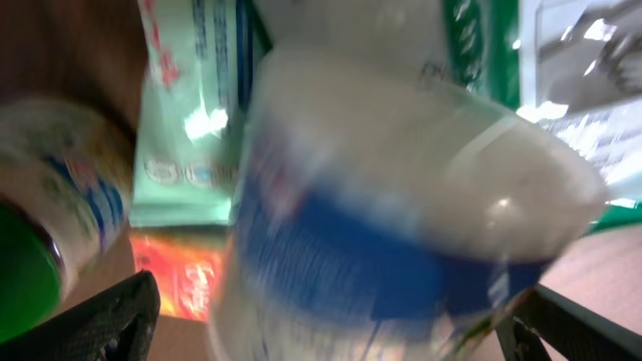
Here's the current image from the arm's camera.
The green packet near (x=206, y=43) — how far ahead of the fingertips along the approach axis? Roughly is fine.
4 cm

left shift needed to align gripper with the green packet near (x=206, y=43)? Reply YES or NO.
YES

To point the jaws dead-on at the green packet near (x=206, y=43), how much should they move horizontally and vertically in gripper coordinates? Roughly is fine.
left 3 cm / up 7 cm

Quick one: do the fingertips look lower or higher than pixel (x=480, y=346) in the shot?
higher

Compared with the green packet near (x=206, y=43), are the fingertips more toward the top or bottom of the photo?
bottom

